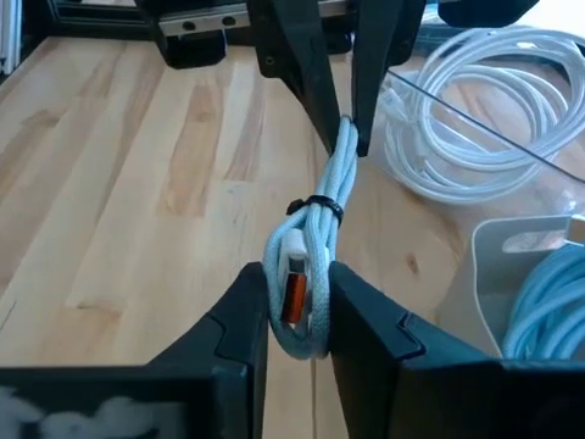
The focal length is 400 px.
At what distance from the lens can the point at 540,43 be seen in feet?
1.169

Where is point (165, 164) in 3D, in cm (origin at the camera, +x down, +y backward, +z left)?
(-5.4, -37.7, 12.4)

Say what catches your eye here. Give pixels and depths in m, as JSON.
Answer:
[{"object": "orange plug", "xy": [293, 290], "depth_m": 0.097}]

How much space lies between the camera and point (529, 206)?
0.379 metres

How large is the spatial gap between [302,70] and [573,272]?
19.7cm

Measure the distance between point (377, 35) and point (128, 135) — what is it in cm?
31.6

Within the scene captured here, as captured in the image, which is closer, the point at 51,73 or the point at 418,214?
the point at 418,214

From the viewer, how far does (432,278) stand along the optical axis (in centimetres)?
31.4

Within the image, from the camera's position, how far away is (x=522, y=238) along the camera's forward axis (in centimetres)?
25.9

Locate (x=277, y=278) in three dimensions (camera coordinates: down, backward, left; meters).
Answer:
(0.015, -0.100, 0.004)

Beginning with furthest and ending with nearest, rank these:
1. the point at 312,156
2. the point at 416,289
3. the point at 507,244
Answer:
the point at 312,156 → the point at 416,289 → the point at 507,244

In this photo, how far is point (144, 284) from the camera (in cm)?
28.5

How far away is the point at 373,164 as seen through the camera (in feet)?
1.321

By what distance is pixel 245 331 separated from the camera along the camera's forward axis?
0.069 metres

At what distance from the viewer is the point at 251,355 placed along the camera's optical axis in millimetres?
61

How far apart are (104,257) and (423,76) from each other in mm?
327

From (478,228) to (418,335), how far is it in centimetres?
19.5

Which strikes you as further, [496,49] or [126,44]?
[126,44]
